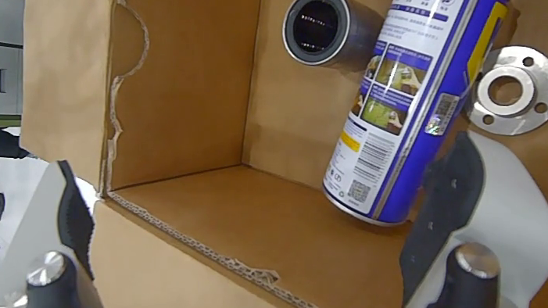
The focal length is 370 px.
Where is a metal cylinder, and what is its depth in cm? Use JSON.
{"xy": [326, 28], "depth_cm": 26.2}
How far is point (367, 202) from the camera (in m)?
0.24
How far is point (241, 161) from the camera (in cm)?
38.9
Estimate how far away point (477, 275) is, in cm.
6.8
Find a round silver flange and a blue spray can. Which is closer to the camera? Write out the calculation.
Round silver flange: pixel (520, 62), depth ≈ 22.8 cm
Blue spray can: pixel (447, 11), depth ≈ 20.2 cm
Comparison: 20.2 < 22.8
Answer: blue spray can
